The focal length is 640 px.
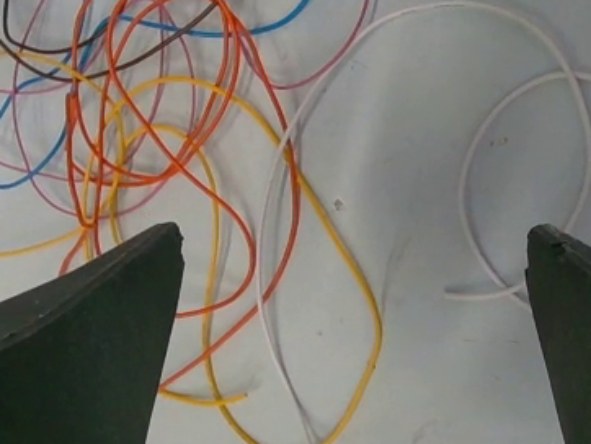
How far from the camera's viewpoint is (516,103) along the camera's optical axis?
0.605ft

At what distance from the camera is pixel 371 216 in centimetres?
21.5

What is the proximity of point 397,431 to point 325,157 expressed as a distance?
9.6 cm

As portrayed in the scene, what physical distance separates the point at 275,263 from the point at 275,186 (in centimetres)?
2.8

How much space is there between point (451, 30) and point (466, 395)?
116mm

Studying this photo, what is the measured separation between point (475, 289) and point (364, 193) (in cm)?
4.8

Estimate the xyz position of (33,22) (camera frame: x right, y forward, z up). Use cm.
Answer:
(-12.1, 29.9, 9.3)

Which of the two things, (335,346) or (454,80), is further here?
(335,346)

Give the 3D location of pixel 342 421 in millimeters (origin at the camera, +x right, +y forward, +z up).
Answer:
(17, 229, -69)

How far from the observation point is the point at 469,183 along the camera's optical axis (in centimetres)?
19.5

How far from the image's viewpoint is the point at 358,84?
0.213 m

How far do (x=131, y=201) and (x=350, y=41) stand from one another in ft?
0.390

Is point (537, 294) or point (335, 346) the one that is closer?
point (537, 294)

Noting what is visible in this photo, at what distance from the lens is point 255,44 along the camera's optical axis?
0.233 meters

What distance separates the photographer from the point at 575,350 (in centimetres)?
11.5

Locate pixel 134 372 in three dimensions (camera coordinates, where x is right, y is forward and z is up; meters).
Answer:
(-0.030, 0.126, -0.028)

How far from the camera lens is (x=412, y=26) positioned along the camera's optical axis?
0.657 feet

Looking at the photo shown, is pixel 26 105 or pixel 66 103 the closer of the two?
pixel 66 103

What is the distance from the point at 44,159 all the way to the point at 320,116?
14.7 centimetres

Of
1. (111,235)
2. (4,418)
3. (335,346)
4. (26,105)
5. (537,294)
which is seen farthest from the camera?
(26,105)

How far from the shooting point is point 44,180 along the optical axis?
0.995 ft

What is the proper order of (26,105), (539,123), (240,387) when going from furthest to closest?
(26,105)
(240,387)
(539,123)

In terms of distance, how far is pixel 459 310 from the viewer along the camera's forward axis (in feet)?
0.660
